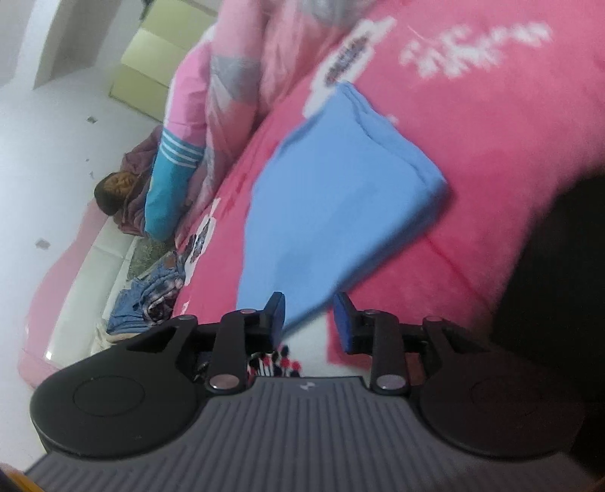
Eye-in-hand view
Of point (346, 89) and point (198, 27), nearest the camera position is point (346, 89).
Of point (70, 244) and point (316, 31), nearest the camera position is point (316, 31).
Of point (519, 267) and point (360, 10), nearest the camera position is point (519, 267).
The photo places point (199, 180) at a depth of 851mm.
The Euclidean distance from point (360, 10) to point (346, 89) measures 356mm.
